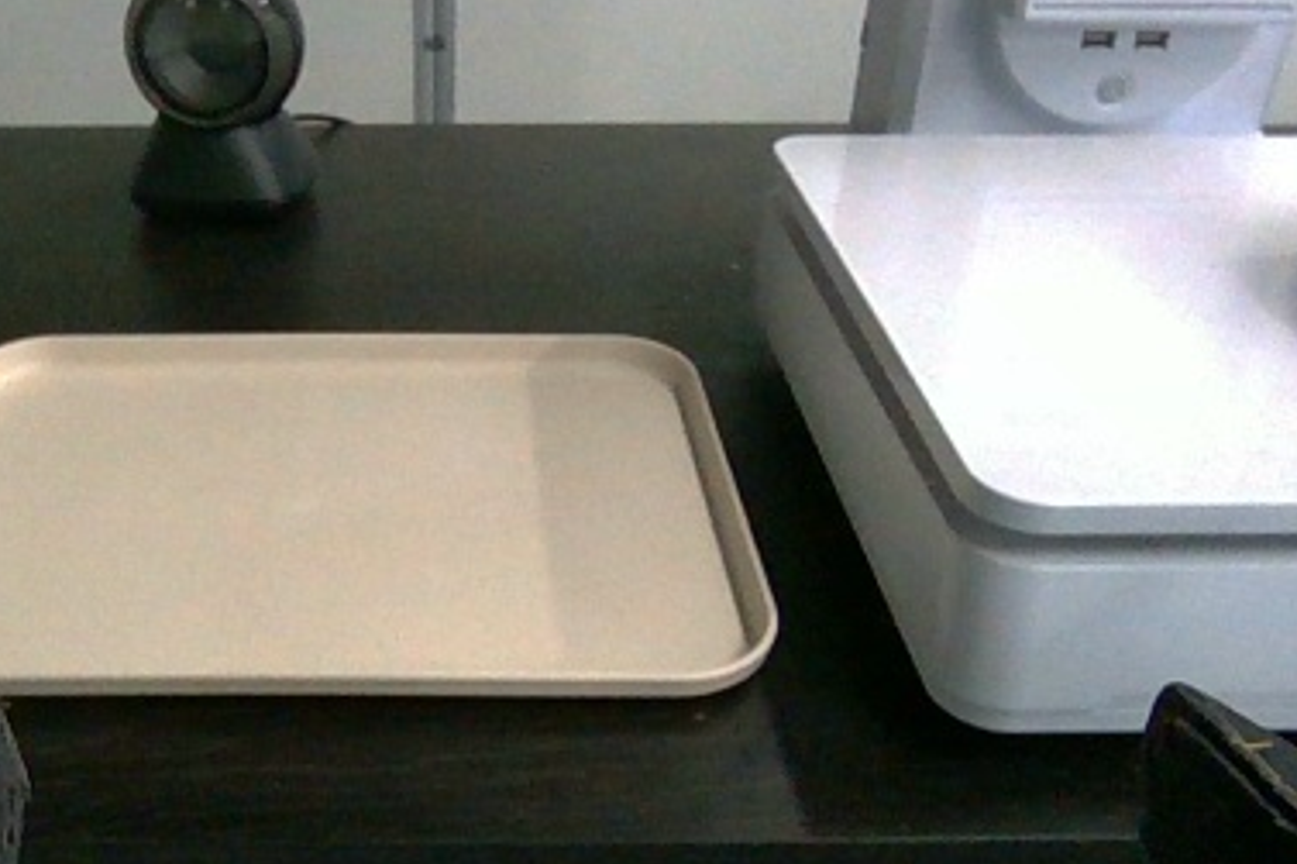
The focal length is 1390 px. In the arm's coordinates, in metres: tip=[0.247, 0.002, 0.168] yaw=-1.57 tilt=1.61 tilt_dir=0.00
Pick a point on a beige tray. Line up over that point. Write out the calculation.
Beige tray: pixel (301, 511)
Where the gripper would land: below the picture
Offset right in the picture ≈ -0.061 m
Offset up in the picture ≈ 0.347 m
Picture right, in the arm's axes = (cos(yaw), sin(yaw)) = (cos(-1.57), sin(-1.57)) = (0.001, -1.000)
Picture up, in the arm's axes = (-sin(yaw), cos(yaw)) = (1.000, 0.001)
Move = offset right · picture right + offset up · picture up = -0.061 · (0.001, -1.000) + 0.347 · (1.000, 0.001) = (0.347, 0.061) m
New position = tip + move = (0.247, 0.002) + (0.347, 0.061) = (0.594, 0.063) m
Length of the move = √(0.347² + 0.061²) = 0.352 m
Lined up to begin with (within 0.02 m)? 0.352 ≥ 0.02, so no
